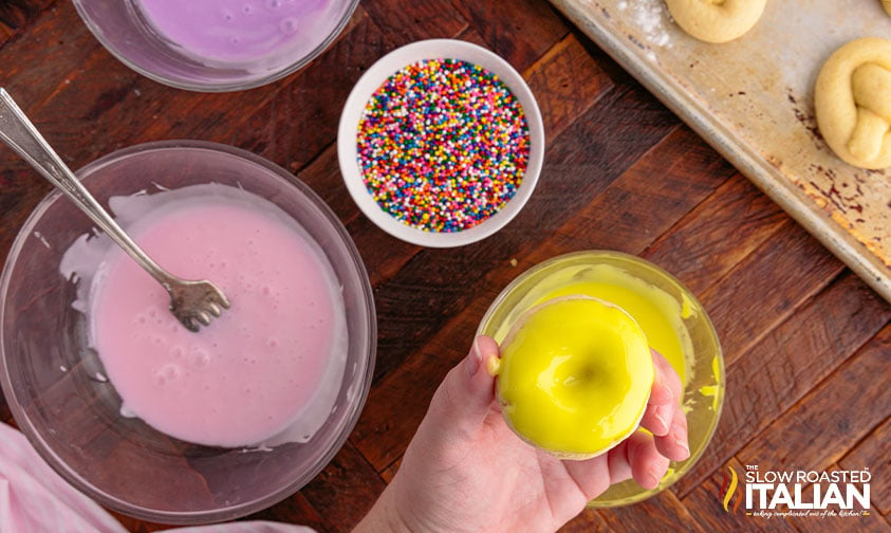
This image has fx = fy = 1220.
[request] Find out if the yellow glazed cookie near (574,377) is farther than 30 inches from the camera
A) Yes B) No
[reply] B
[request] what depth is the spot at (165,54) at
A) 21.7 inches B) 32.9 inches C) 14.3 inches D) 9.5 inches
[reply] A
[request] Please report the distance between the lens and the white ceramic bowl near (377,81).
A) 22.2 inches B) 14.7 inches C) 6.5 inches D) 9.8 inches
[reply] A
